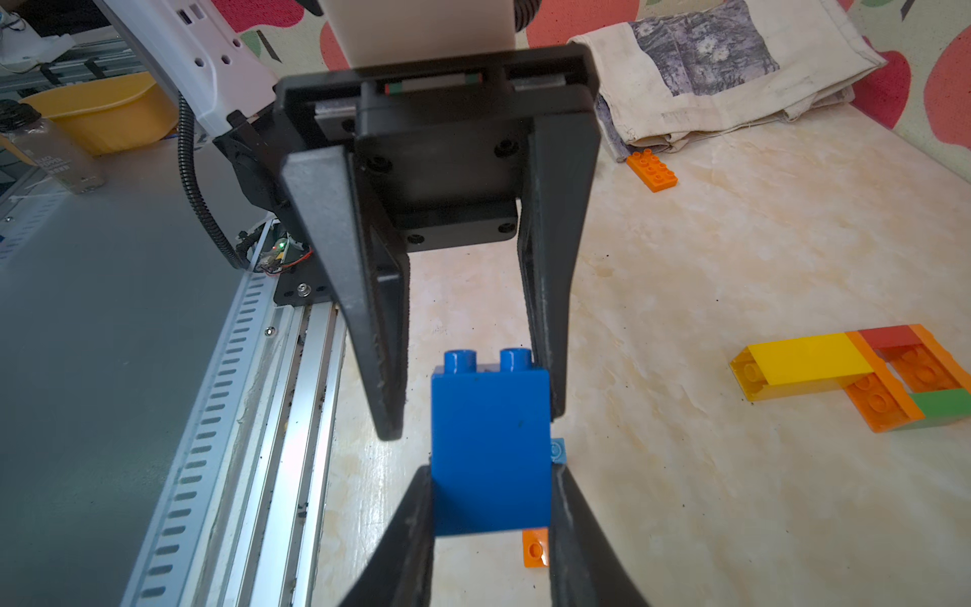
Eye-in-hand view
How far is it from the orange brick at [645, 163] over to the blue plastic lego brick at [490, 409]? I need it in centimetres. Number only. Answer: 43.5
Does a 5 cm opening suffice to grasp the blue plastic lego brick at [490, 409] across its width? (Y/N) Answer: Y
